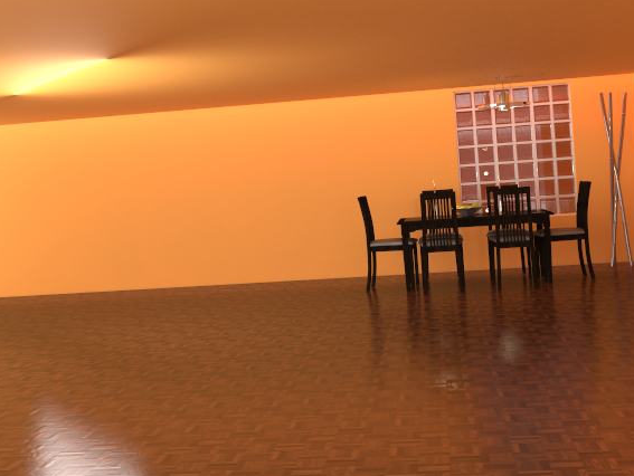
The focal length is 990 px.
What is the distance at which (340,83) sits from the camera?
7.76 metres

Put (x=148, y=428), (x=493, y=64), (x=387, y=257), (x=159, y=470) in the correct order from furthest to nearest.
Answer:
(x=387, y=257) > (x=493, y=64) > (x=148, y=428) > (x=159, y=470)

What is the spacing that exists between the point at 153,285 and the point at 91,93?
313cm

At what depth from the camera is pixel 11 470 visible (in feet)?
11.8

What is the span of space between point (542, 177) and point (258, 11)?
567 cm

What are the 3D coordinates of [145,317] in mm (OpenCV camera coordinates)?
(-1319, 614, 7652)

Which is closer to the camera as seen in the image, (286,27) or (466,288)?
(286,27)

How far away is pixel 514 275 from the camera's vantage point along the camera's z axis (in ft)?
29.0

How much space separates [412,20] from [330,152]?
4.79 metres

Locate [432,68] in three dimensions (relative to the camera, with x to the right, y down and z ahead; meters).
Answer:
(0.84, -1.23, 7.16)

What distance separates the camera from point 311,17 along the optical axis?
4508 millimetres

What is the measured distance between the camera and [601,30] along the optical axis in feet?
18.8

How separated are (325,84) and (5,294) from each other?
438 cm

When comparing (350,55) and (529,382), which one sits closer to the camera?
(529,382)

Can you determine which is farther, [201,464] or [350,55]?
[350,55]

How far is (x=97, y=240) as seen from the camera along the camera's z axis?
32.6ft

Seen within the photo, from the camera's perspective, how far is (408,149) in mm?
9507

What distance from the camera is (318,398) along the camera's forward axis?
14.6 feet

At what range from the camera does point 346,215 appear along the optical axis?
31.6ft

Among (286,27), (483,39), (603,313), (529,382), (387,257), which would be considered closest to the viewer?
(529,382)

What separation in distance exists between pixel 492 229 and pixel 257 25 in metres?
5.30

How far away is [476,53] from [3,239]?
5.72 metres

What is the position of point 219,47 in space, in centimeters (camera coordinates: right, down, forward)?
(-52, -102, 527)
